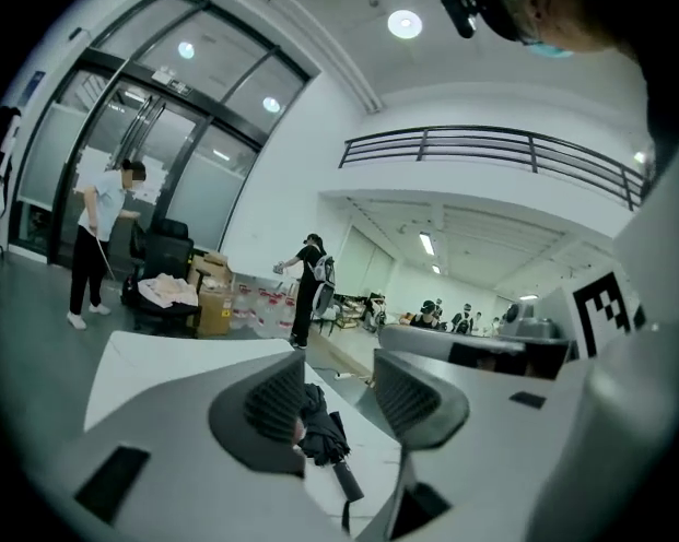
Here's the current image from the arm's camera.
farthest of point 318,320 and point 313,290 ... Point 318,320
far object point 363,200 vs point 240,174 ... Point 363,200
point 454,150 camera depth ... 5.4 feet
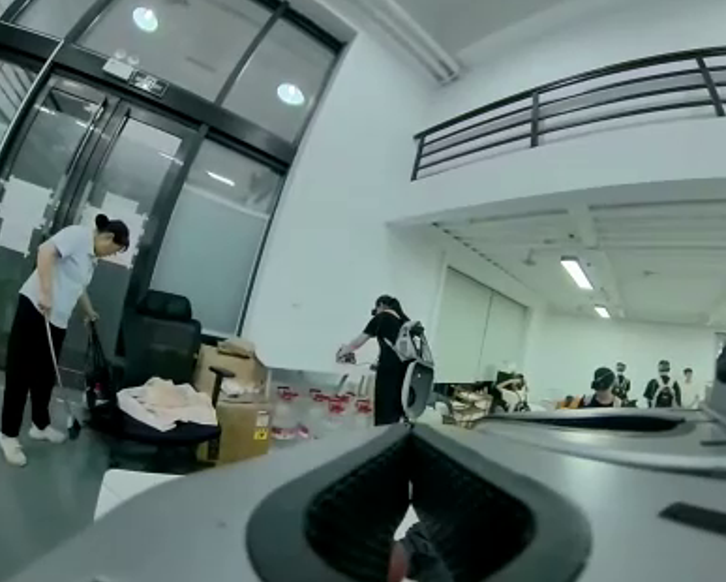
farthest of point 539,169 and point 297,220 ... Point 297,220
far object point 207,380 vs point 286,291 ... Point 286,291
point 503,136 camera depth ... 7.6 feet
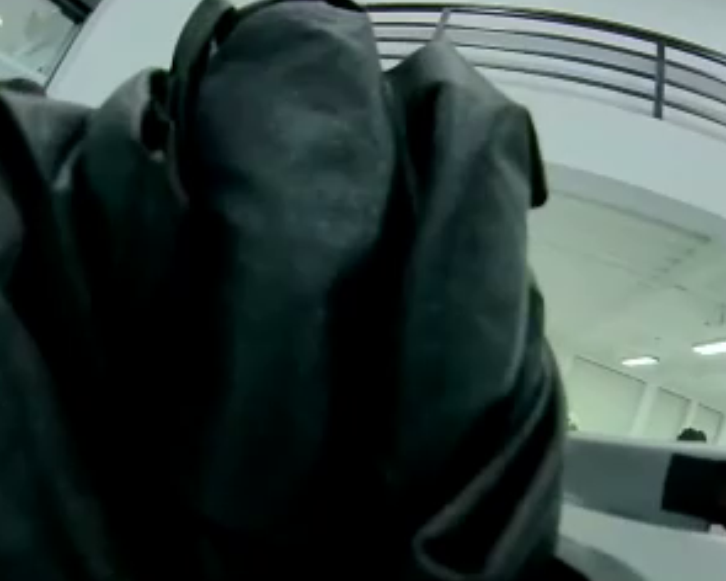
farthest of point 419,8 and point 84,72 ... Point 419,8
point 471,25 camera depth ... 7.8 feet
